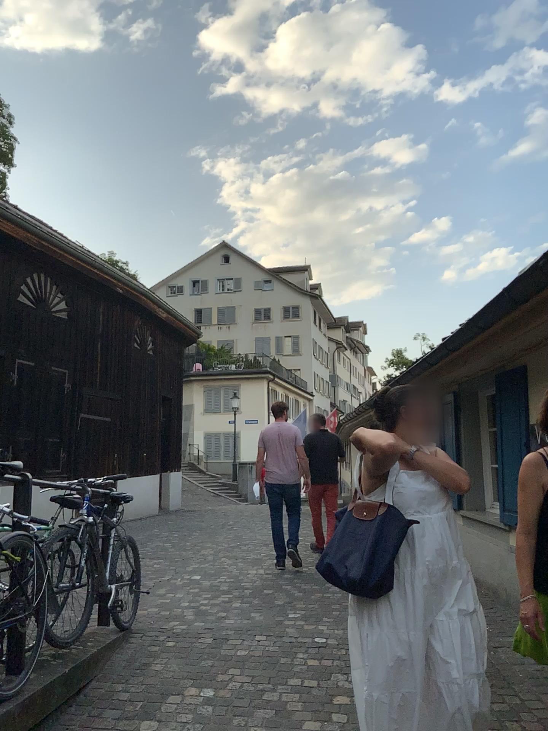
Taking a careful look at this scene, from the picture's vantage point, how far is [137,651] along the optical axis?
404 centimetres

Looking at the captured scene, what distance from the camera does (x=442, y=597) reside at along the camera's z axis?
7.66ft

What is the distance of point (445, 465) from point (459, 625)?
595mm

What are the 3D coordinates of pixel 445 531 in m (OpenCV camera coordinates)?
(0.67, 0.66, 2.39)

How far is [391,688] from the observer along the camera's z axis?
7.32 ft

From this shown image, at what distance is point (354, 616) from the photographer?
232 centimetres

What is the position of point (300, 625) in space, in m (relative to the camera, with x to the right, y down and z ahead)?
(0.18, 1.94, 4.53)

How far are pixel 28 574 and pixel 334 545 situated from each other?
158 cm

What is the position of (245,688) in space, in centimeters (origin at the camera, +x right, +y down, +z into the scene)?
(-17, 187, 352)

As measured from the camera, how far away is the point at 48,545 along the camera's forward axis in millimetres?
3348

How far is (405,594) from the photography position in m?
2.27

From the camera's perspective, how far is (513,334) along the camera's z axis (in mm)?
4570

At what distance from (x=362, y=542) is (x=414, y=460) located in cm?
38

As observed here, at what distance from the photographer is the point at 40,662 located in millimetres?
3160

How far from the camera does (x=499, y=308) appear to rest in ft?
13.8
